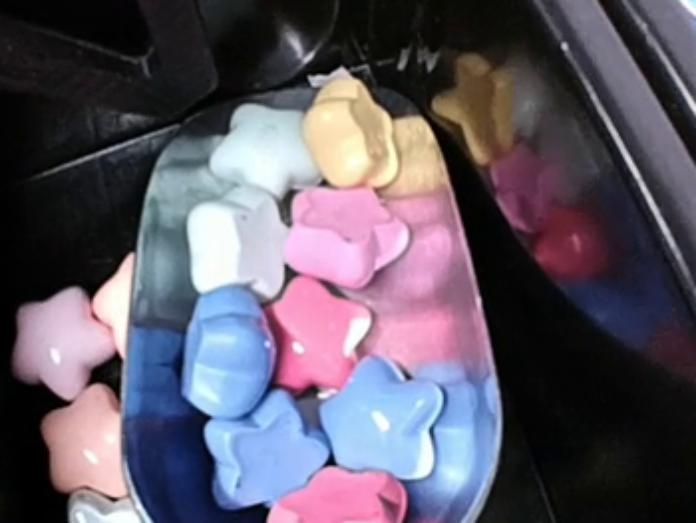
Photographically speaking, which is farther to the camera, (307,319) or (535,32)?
(307,319)

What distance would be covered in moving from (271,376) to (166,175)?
0.152 feet

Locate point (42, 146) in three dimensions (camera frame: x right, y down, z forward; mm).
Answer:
(-68, -26, 139)

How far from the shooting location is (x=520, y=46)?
3.24 inches

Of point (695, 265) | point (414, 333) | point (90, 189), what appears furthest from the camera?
point (90, 189)

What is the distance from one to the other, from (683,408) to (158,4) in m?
0.09

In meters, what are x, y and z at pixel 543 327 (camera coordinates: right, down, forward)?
(0.034, 0.011, 0.114)

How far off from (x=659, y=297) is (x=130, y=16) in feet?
0.31

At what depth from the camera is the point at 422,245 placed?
12.6 cm

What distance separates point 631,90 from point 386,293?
0.07 m

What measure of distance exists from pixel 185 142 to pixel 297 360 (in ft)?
0.17

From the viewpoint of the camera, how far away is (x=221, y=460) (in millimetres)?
107

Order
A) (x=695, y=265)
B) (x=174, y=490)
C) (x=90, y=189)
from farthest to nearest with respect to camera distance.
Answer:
(x=90, y=189) > (x=174, y=490) > (x=695, y=265)

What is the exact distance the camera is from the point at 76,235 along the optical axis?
142mm

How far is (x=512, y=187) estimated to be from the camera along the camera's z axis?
0.10 meters

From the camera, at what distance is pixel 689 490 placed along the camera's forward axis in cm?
7.9

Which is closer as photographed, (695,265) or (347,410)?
(695,265)

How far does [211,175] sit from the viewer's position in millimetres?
136

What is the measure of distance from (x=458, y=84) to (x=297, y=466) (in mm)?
69

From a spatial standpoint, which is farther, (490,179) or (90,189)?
(90,189)

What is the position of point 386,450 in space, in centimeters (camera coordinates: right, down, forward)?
(0.7, 3.2, 11.1)

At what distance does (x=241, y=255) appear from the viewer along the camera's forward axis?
0.12 m

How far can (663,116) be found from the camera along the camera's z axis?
0.231 feet
